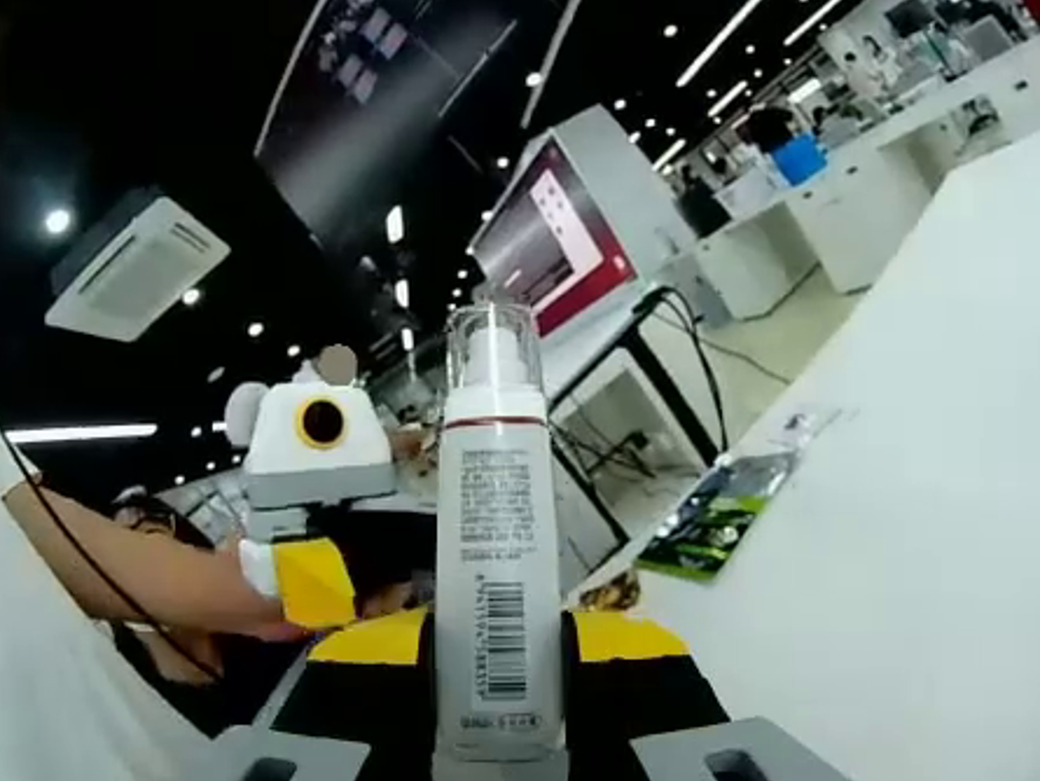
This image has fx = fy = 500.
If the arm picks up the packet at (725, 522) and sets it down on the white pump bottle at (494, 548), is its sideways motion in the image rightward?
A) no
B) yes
A)
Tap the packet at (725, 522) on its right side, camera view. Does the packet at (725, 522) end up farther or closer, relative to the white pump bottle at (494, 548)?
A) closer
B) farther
A)
